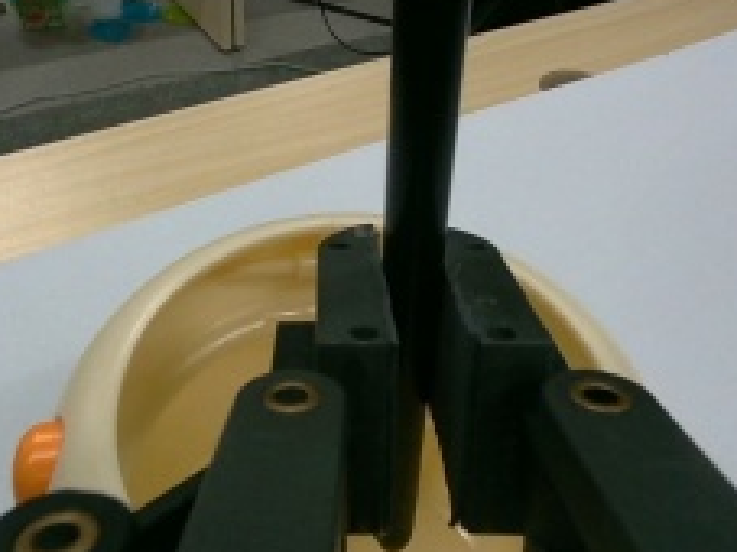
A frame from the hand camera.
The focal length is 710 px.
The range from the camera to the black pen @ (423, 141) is 8.6 cm.
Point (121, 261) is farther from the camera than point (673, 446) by 20.3 cm.
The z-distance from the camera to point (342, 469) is 6.6 cm.
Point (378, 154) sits 32.9 cm from the camera.
